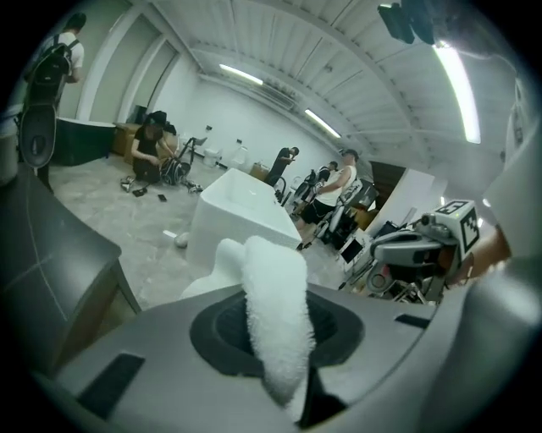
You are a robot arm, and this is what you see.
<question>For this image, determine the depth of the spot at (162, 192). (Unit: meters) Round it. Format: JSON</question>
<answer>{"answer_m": 1.35}</answer>
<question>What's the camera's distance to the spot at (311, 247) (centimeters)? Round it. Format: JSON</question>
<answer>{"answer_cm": 234}</answer>
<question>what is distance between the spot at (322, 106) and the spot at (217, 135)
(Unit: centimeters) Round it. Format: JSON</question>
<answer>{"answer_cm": 329}</answer>
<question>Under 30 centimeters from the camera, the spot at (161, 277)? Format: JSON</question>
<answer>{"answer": false}</answer>
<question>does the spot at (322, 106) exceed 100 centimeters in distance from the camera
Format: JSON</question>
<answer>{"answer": true}</answer>
